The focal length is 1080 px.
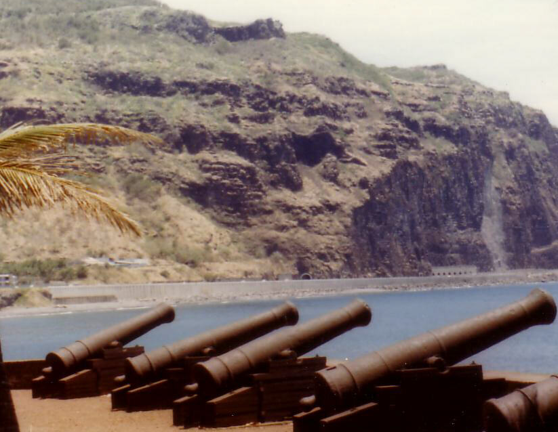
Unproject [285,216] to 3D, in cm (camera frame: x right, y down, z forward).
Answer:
(51, 3, 7989)

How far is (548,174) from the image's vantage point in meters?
76.1

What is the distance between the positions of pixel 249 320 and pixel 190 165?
62.8 metres

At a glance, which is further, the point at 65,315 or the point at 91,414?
the point at 65,315

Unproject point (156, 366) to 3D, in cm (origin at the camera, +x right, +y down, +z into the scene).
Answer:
(-164, 202, 1455)

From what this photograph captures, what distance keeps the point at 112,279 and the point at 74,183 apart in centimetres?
4980

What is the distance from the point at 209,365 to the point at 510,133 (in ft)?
199

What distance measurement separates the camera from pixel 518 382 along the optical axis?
33.9 ft

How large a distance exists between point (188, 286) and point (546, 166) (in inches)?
1116

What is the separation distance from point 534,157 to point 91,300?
3493cm

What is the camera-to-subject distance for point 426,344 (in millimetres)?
10339

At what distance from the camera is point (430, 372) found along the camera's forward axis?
10.2 metres

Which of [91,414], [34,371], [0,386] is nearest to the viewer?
[0,386]

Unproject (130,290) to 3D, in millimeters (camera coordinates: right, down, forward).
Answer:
(-8342, 4186, 61240)

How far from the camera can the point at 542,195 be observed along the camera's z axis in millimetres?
77145

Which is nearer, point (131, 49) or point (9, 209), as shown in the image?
point (9, 209)

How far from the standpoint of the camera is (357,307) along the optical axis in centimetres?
1294

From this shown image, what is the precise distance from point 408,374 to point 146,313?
7.32 metres

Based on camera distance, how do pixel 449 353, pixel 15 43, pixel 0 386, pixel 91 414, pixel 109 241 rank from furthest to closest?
pixel 15 43 → pixel 109 241 → pixel 91 414 → pixel 449 353 → pixel 0 386

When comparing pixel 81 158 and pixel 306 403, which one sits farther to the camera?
pixel 81 158

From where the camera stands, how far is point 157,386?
47.3ft

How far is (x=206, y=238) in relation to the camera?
69.9m

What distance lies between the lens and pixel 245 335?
14.3 meters
